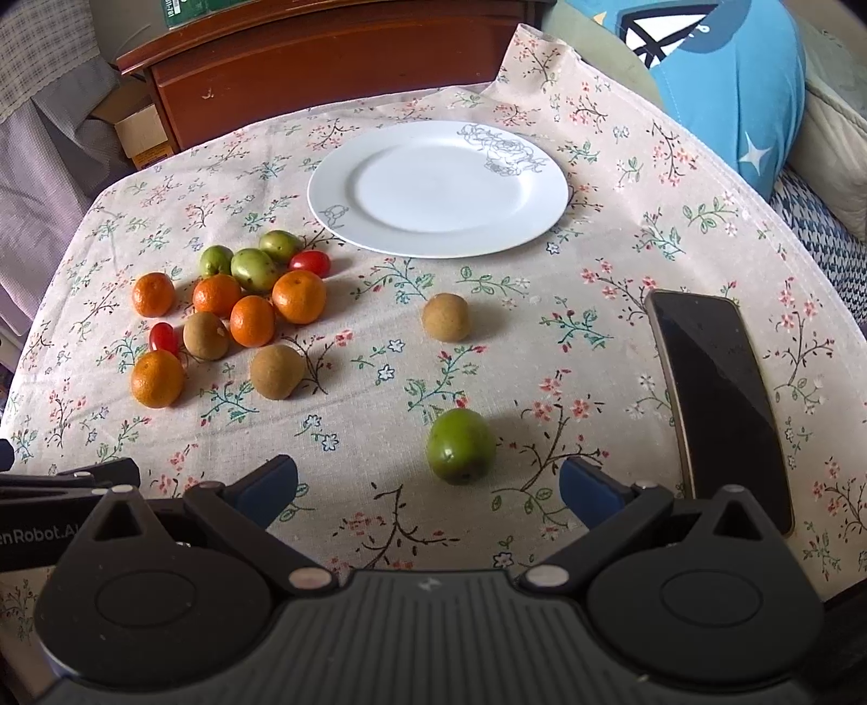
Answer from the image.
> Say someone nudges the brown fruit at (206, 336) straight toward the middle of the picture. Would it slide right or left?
Right
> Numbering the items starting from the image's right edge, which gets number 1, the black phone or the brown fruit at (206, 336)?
The black phone
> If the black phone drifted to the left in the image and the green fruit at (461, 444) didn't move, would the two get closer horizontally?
Yes
